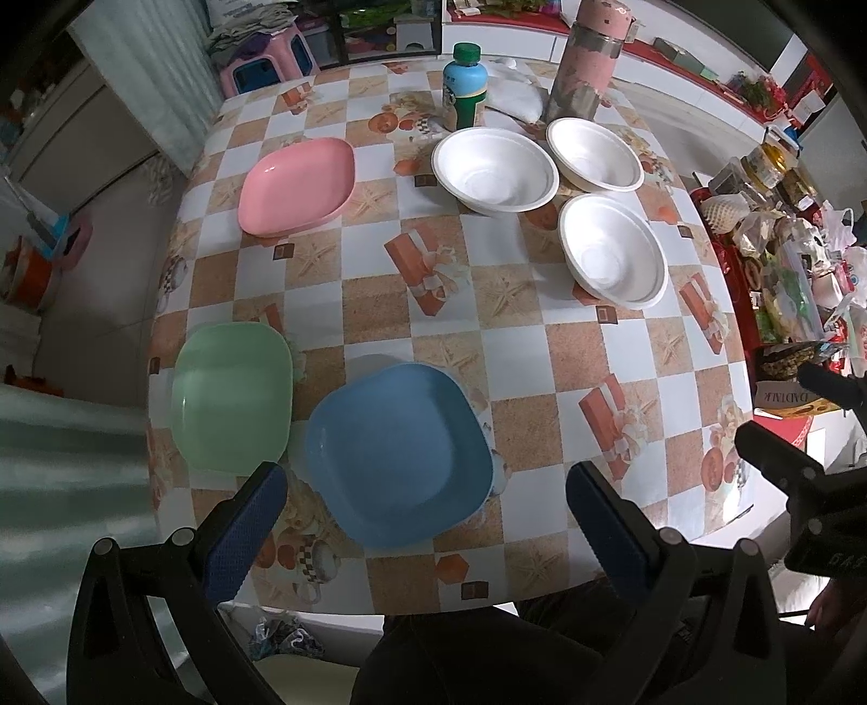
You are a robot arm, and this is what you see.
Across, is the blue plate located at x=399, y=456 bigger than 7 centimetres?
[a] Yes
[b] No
[a] Yes

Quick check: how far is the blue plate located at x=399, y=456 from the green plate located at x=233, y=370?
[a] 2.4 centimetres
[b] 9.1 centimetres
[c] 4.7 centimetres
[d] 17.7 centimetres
[d] 17.7 centimetres

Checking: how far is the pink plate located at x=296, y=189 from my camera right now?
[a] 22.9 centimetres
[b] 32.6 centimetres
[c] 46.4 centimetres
[b] 32.6 centimetres

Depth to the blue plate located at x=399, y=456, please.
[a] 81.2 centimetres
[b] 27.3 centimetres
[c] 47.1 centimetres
[b] 27.3 centimetres

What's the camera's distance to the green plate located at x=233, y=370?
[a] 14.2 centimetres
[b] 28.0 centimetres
[b] 28.0 centimetres

